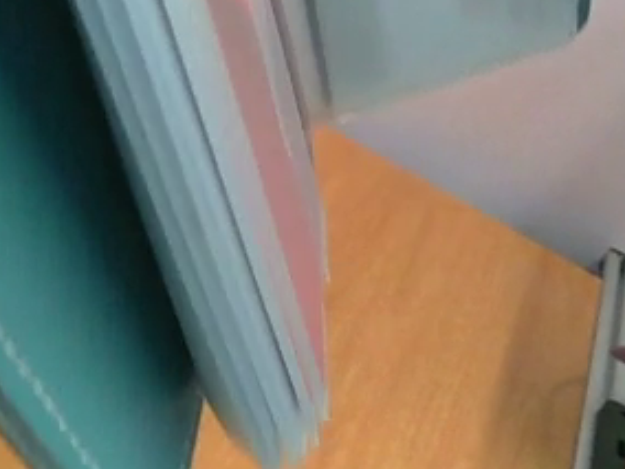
The estimated depth of the point at <311, 93> from the camera is 0.154m.
Measured point to point, the point at <353, 124> and the point at <311, 93> are 0.640m apart.
The point at <535, 150> lies at a distance from the point at <498, 186> of about 0.048m.
The direct distance between the point at <370, 326> and the point at <441, 71> works out to 0.441m.
Looking through the camera, the point at <535, 150> is about 0.750m away.
The photo places the point at <353, 124> at a depth of 0.789m.
